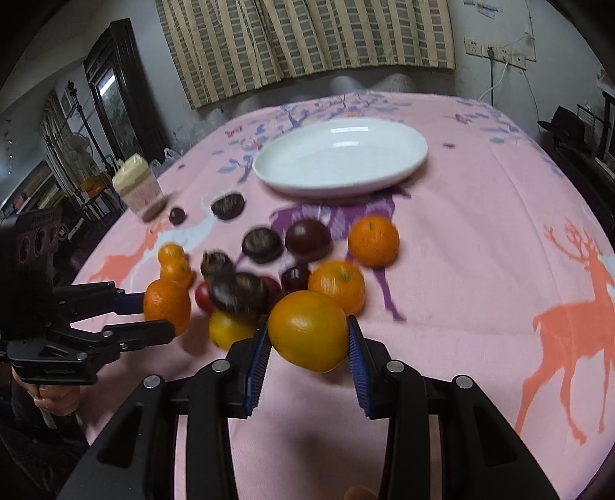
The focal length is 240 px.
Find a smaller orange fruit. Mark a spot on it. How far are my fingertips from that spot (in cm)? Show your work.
Where the fingertips would meet: pixel (310, 327), depth: about 12.9 cm
Smaller orange fruit: pixel (372, 237), depth: about 18.2 cm
Forward = object depth - fingertip depth = 18.2 - 12.9 = 5.3 cm
Right of the fingertips: about 4.9 cm
Down from the fingertips: about -5.6 cm
Straight-line distance = sqrt(forward^2 + right^2 + down^2) = sqrt(5.3^2 + 4.9^2 + (-5.6)^2) = 9.1 cm
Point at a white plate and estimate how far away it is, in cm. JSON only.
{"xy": [349, 157], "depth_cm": 33.4}
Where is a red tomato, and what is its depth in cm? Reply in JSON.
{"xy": [201, 294], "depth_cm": 19.1}
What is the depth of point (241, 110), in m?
1.128
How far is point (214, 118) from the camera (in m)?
1.204
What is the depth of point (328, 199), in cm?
27.0
